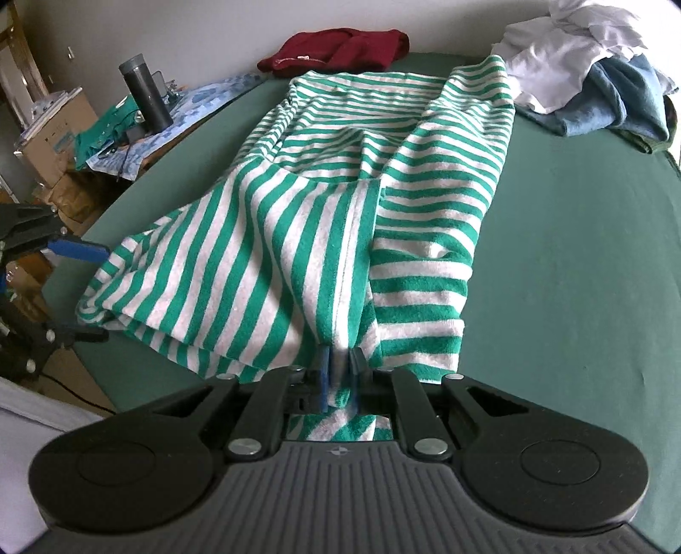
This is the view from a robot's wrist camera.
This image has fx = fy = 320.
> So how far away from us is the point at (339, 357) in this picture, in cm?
13.5 centimetres
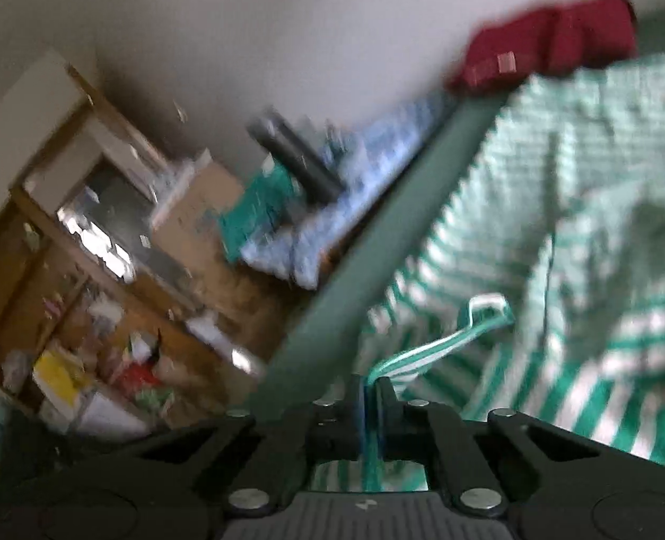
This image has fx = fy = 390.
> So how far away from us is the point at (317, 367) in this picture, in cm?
36.1 centimetres
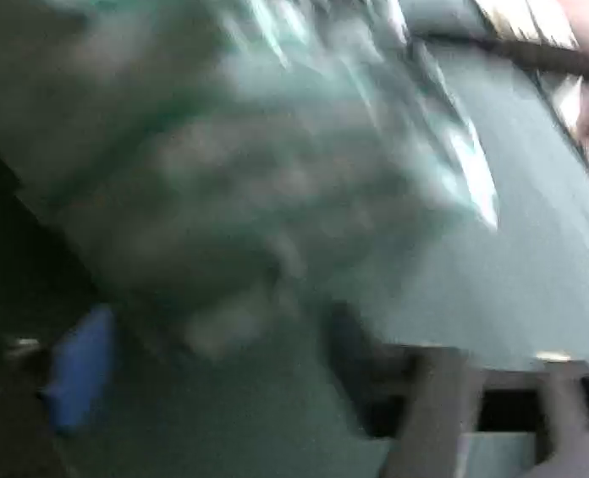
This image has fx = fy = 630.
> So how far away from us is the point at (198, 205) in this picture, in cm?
17.0 centimetres
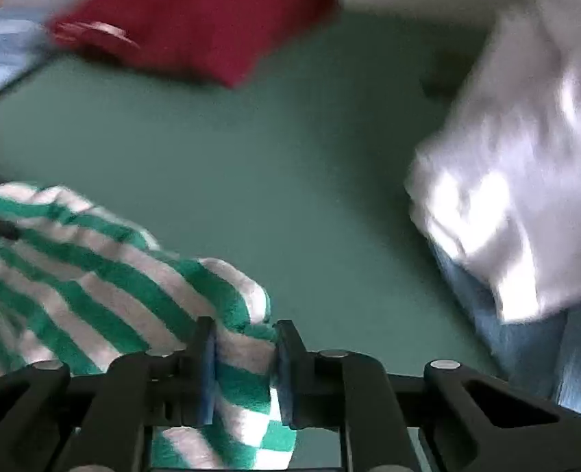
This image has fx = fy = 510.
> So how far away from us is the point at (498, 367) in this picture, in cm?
22.1 centimetres
